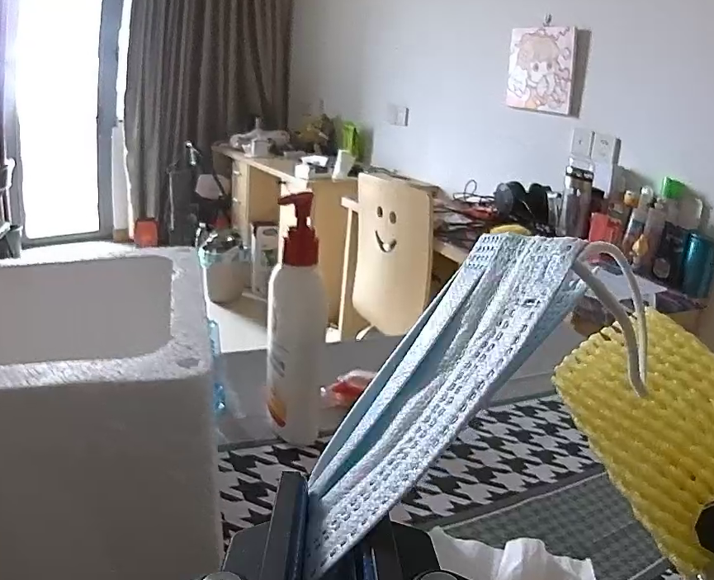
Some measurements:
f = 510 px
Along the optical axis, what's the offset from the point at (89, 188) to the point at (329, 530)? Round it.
-3.3 metres

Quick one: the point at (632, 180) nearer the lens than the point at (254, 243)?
Yes

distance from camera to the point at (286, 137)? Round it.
3.0 metres

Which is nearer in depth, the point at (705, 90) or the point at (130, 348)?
The point at (130, 348)

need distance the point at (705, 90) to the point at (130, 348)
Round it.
1.4 metres

